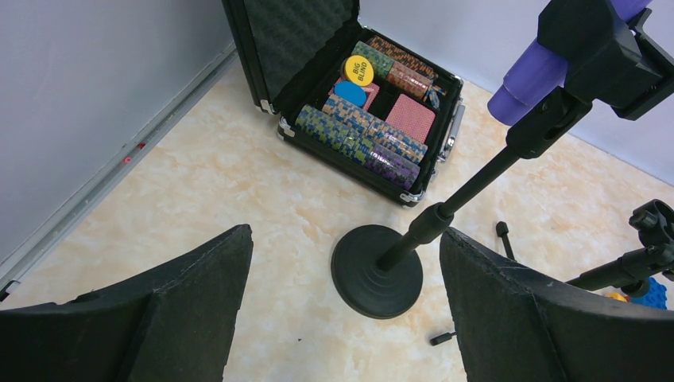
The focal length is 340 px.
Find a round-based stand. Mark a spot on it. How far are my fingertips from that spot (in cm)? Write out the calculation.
Where the fingertips would meet: pixel (342, 235), depth ~ 14.9 cm
Round-based stand: pixel (380, 292), depth ~ 37.5 cm
Forward = object depth - fingertip depth = 37.5 - 14.9 = 22.6 cm
Right of the fingertips ~ 4.1 cm
Down from the fingertips ~ 9.1 cm
Straight-line distance = sqrt(forward**2 + right**2 + down**2) = sqrt(22.6**2 + 4.1**2 + 9.1**2) = 24.7 cm
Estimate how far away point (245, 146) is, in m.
0.439
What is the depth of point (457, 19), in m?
0.636
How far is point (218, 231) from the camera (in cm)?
37.1
